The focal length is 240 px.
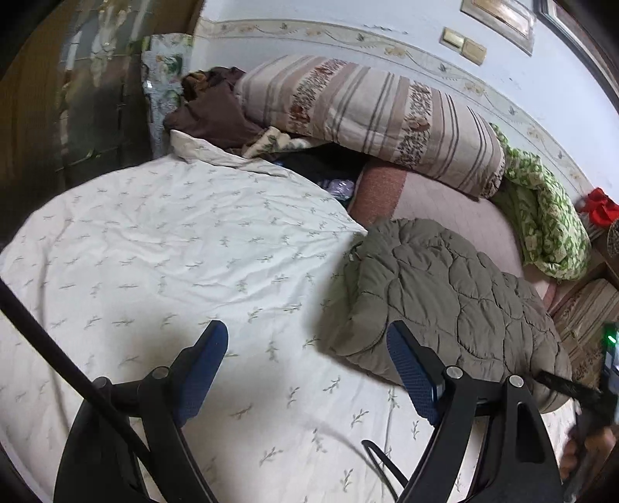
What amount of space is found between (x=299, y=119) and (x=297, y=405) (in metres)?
0.598

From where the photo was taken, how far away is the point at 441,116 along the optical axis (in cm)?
45.6

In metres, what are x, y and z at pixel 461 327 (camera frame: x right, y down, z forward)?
(0.169, 0.075, 0.215)

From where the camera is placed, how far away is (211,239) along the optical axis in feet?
1.169

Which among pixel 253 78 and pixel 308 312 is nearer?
pixel 308 312

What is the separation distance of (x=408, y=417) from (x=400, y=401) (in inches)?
0.94

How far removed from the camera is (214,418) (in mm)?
164

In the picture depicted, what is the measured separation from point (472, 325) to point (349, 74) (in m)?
0.669

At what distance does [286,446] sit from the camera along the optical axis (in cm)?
16.7

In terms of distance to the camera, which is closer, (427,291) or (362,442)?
(362,442)

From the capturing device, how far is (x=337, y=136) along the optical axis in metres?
0.531

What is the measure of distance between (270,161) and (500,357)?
64.3 centimetres

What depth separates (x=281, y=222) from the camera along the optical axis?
0.445 metres

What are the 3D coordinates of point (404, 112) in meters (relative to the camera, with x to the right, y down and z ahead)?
(0.233, -0.356, 0.465)

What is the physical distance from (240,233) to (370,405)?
323mm

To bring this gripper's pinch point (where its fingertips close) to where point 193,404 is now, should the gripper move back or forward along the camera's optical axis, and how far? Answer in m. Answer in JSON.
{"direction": "back", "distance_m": 0.067}

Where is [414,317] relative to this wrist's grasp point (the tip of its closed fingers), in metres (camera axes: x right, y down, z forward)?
(0.103, 0.021, 0.079)

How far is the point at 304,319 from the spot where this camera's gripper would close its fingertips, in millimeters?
166

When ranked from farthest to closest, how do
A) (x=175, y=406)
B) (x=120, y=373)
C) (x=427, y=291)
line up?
(x=427, y=291)
(x=120, y=373)
(x=175, y=406)

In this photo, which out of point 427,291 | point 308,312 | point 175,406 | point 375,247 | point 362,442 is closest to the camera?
point 175,406

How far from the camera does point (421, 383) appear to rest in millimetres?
70

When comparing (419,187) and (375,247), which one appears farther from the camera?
(419,187)

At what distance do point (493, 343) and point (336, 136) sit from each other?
1.773ft

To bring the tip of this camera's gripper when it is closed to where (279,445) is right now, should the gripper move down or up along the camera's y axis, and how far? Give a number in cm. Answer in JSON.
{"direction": "down", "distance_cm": 13.2}

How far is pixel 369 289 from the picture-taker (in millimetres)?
244

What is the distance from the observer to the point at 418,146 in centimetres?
47.9

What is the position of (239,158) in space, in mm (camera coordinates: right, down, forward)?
(-172, -253, 543)
